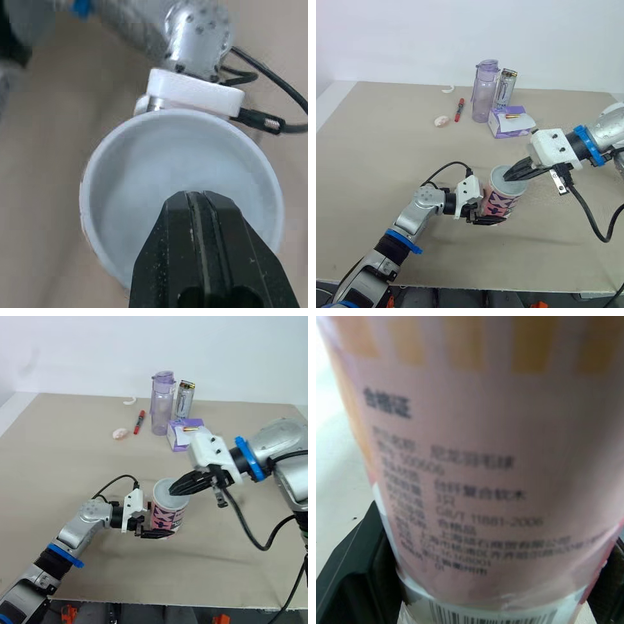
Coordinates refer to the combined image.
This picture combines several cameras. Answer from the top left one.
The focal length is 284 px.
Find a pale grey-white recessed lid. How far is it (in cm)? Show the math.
Pixel: (150, 180)
Endpoints: (80, 213), (272, 167)
Span in the image = √((272 − 80)² + (213 − 167)²) = 197 px
Real span ≈ 6.6 cm
Depth = focal length × real span ÷ span in the image = 284 × 6.6 ÷ 197 = 9.5 cm
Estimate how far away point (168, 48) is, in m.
0.212
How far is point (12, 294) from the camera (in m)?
0.194
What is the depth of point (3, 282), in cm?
19.6
